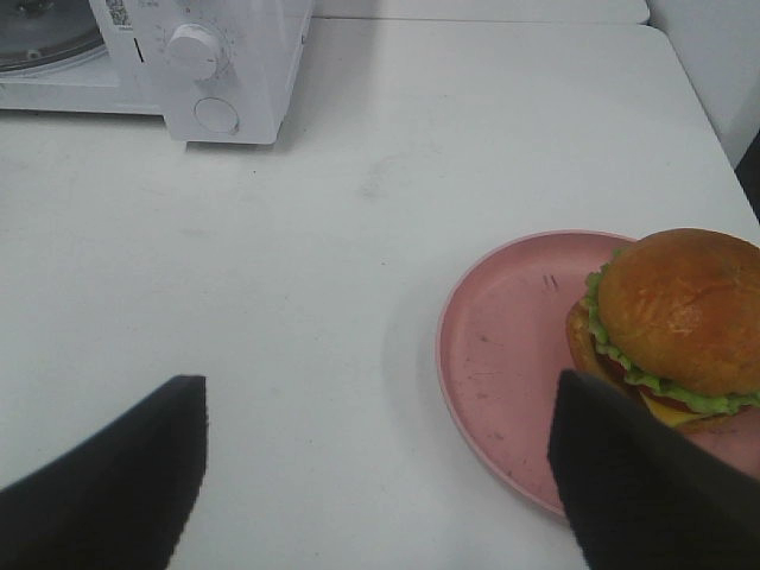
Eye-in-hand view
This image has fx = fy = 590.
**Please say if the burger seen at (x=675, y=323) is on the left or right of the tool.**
right

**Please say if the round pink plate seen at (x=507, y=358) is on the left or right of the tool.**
right

